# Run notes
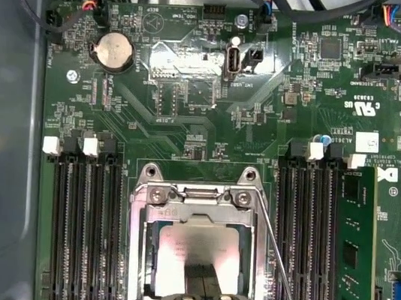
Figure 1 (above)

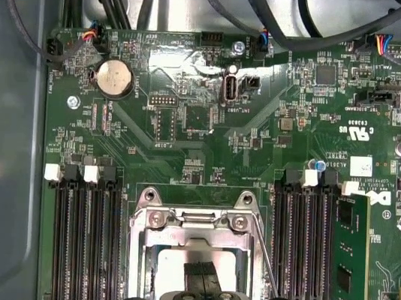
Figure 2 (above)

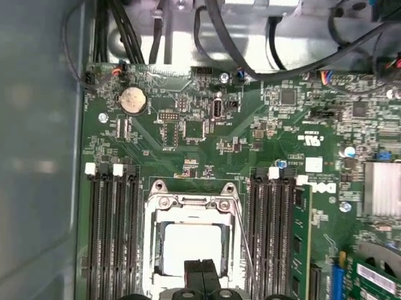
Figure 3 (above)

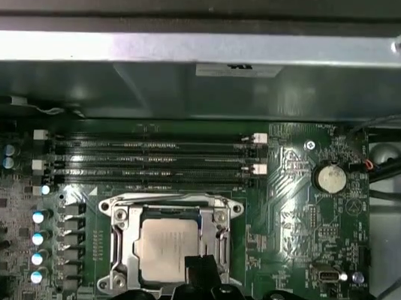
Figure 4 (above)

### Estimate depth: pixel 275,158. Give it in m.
0.218 metres

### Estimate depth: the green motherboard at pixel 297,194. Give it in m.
0.218 metres

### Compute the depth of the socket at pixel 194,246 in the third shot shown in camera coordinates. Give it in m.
0.225 metres

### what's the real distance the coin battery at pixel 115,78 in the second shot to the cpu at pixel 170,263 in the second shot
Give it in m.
0.107 metres

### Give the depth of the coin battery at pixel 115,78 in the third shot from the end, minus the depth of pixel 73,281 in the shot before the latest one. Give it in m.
-0.062 metres

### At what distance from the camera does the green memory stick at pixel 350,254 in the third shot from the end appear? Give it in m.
0.154 metres

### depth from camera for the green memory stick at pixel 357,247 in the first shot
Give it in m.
0.149 metres

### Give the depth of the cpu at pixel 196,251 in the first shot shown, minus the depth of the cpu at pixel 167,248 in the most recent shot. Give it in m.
-0.044 metres

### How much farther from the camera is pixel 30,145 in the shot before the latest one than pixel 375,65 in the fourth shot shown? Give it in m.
0.089 metres

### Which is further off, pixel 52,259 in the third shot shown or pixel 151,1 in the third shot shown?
pixel 151,1 in the third shot shown

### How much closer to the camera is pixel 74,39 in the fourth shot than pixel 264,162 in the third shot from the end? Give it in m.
0.110 metres

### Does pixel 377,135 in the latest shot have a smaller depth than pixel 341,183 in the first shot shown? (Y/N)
N

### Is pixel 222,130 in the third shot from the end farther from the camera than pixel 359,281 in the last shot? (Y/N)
N

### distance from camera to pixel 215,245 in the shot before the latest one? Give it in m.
0.226 metres

